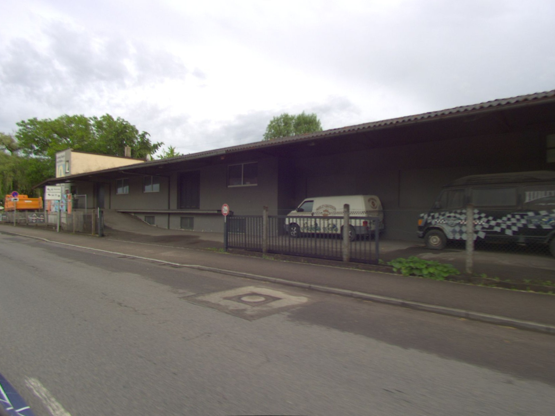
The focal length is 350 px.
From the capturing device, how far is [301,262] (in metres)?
10.3

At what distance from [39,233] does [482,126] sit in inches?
1192

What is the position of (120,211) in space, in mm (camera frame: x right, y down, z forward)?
(-13568, 290, 29649)

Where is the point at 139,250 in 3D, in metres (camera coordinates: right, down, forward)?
(-5.87, 1.78, 14.65)

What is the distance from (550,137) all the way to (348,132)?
22.7 feet

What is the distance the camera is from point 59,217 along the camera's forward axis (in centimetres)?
2783

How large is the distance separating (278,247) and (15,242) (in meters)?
17.3

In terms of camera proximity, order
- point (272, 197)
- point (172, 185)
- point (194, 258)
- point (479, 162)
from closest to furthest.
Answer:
point (194, 258) < point (479, 162) < point (272, 197) < point (172, 185)

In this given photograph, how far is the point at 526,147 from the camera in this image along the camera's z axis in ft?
40.1

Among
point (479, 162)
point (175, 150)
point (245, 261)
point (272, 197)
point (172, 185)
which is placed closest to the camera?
point (245, 261)

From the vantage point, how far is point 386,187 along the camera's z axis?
15492 mm

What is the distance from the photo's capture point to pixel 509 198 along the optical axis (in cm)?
1043

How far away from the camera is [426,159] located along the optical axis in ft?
47.2

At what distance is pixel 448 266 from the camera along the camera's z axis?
7839mm

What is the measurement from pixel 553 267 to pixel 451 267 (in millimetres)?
2651

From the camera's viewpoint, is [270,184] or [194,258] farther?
[270,184]

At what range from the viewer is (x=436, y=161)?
1410cm

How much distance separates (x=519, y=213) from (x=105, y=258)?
13.8 metres

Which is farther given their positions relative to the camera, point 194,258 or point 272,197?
point 272,197

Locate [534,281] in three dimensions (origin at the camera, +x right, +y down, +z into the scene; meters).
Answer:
(5.00, 1.40, 6.87)

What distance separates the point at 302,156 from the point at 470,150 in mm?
7973

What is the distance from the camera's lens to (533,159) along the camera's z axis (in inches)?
474

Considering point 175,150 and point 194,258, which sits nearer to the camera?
point 194,258
